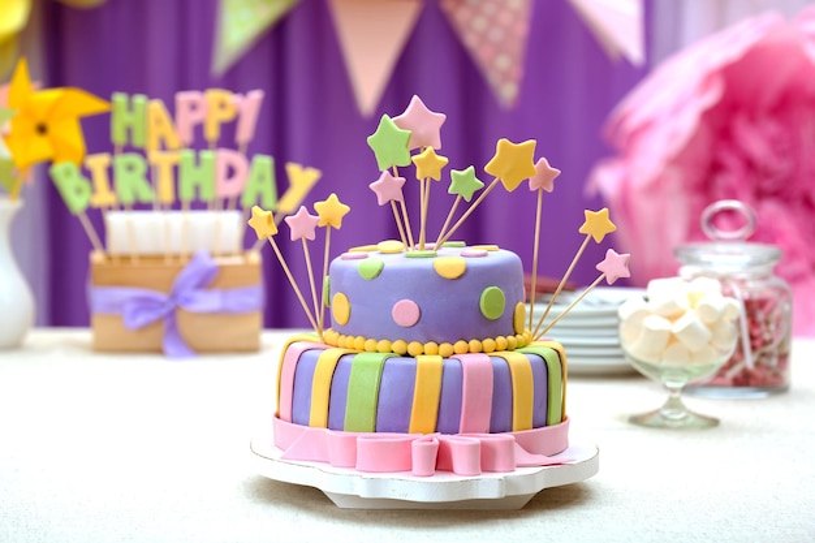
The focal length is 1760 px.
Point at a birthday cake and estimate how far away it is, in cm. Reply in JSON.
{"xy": [426, 334], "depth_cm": 146.4}
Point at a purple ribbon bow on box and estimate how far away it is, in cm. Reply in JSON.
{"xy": [176, 298], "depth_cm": 230.8}
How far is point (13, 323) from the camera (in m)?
2.309
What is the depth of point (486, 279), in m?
1.475
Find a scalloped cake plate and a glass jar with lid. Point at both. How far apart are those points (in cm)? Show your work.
Scalloped cake plate: pixel (425, 486), depth ≈ 138.1 cm
Glass jar with lid: pixel (753, 302), depth ≈ 190.6 cm
Offset across the image ≈ 38.5 cm
Depth offset = 190.6 - 138.1 = 52.5 cm
Total distance = √(offset across the image² + depth offset²) = √(38.5² + 52.5²) = 65.1 cm
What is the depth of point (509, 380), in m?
1.457
